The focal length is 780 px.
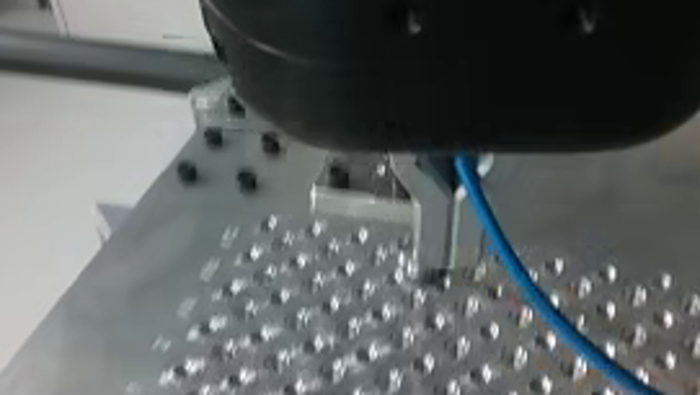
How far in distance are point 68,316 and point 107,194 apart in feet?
4.168

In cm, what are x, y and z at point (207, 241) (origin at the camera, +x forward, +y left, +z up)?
(33.3, 5.9, -1.8)

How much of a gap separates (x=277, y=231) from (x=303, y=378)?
0.265ft

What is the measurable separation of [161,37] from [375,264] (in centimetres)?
164.9

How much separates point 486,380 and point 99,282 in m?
0.157

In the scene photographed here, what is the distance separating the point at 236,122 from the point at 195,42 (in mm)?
1493

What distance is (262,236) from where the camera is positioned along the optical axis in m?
0.332

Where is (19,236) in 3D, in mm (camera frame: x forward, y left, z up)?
(1451, 595, -70)

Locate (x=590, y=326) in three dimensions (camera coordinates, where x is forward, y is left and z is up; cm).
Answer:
(28.3, -8.8, -4.7)

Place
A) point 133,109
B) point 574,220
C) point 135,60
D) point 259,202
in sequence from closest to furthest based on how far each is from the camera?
point 574,220 → point 259,202 → point 135,60 → point 133,109

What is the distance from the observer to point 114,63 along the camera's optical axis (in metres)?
0.528

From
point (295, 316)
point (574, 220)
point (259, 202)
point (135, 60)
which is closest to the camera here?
point (295, 316)

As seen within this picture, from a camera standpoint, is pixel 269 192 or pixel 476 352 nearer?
pixel 476 352

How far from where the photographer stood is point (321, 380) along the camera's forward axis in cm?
27.1

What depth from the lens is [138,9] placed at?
182.2 cm

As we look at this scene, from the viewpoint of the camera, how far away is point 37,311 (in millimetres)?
1307

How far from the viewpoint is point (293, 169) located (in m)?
0.371

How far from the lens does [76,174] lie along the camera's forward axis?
158.3 cm

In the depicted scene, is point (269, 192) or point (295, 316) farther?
point (269, 192)

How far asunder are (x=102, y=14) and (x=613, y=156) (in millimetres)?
1697

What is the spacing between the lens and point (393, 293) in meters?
0.302

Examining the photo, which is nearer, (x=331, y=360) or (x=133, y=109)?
(x=331, y=360)

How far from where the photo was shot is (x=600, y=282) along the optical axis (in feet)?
0.982
